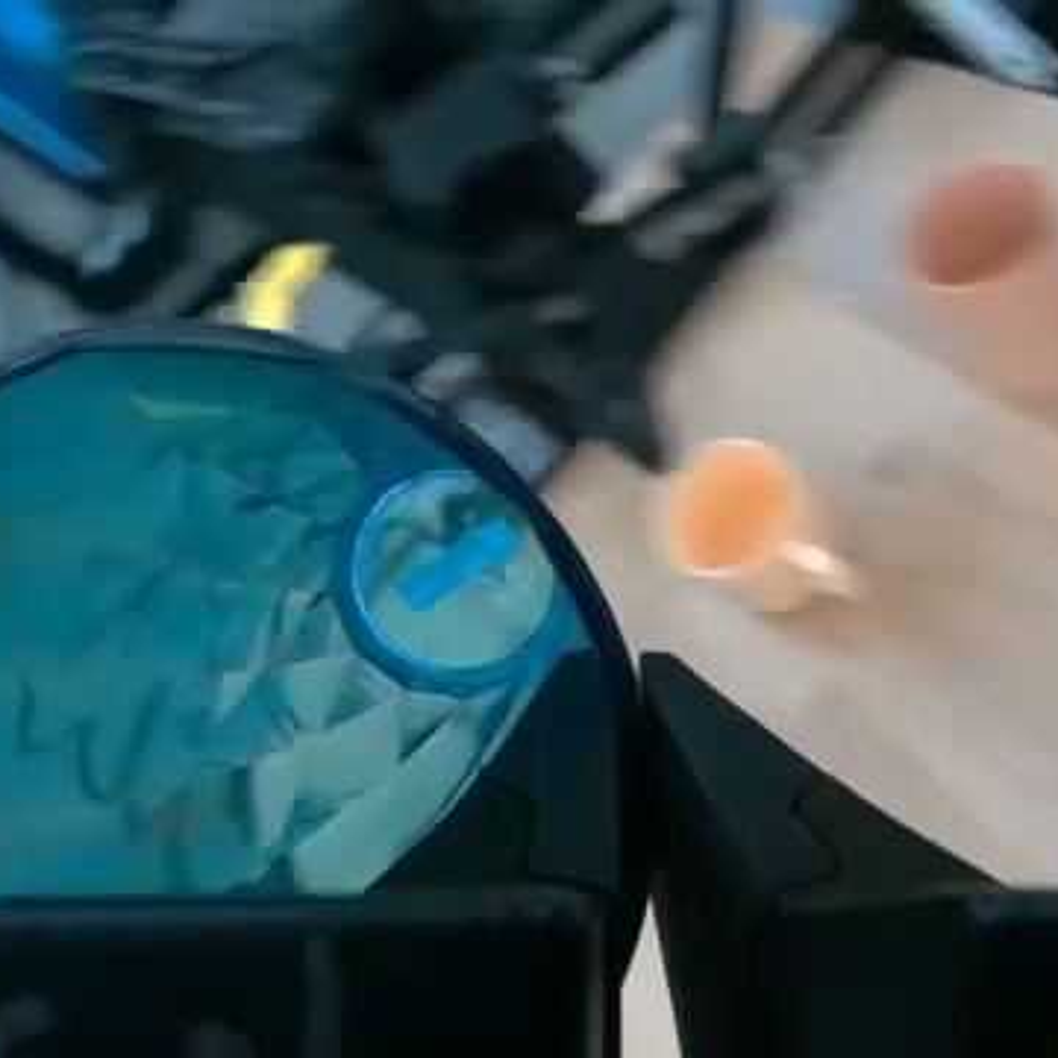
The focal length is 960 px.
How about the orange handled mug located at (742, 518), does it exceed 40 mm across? yes
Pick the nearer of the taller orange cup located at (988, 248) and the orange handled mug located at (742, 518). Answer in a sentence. Between the taller orange cup located at (988, 248) and the orange handled mug located at (742, 518), the one more in the foreground is the taller orange cup.
